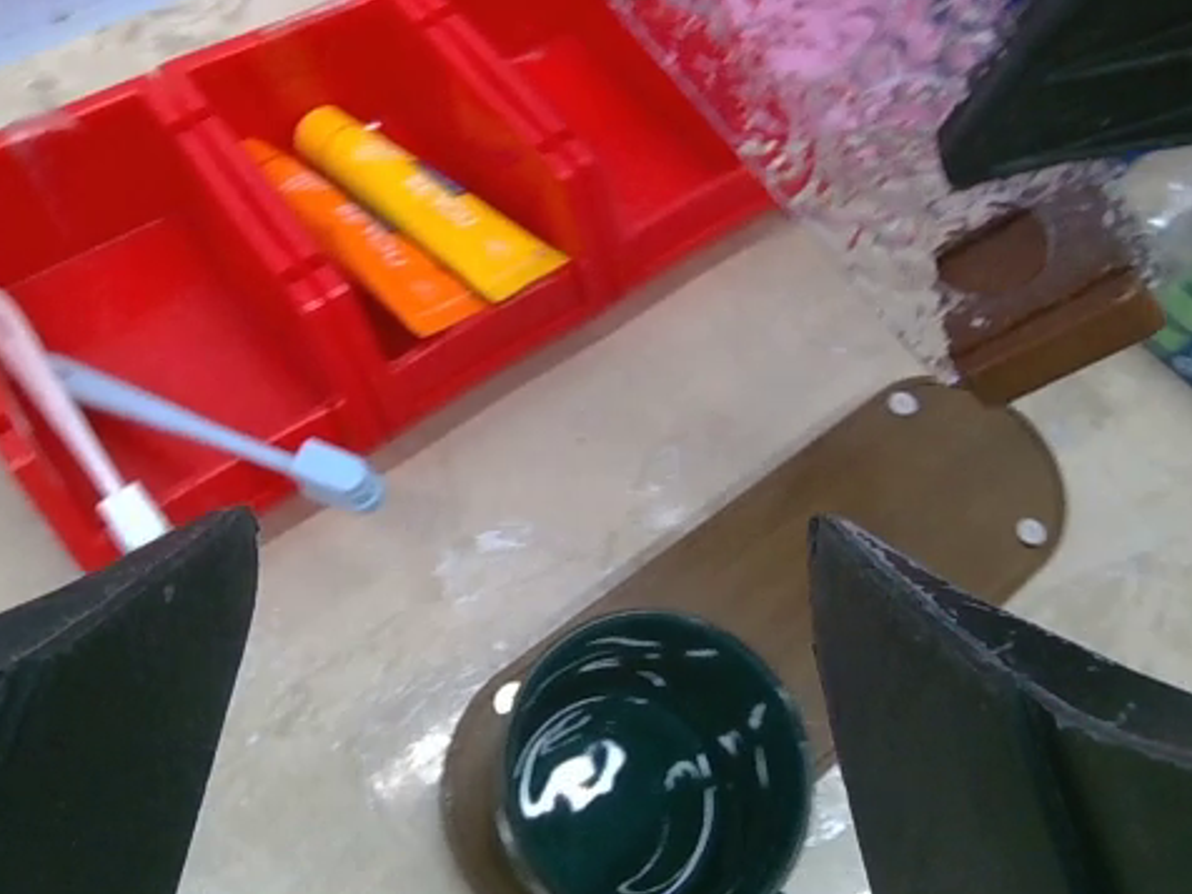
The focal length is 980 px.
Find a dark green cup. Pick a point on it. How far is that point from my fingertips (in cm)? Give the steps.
Where the fingertips would meet: at (527, 540), depth ≈ 14.8 cm
Dark green cup: at (657, 757), depth ≈ 33.7 cm
Ahead = object depth - fingertip depth = 33.7 - 14.8 = 18.9 cm
Right of the fingertips ≈ 3.4 cm
Down from the fingertips ≈ 10.7 cm
Distance = √(ahead² + right² + down²) = √(18.9² + 3.4² + 10.7²) = 22.0 cm
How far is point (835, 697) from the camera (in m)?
0.13
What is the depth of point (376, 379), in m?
0.39
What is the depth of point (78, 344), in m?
0.42
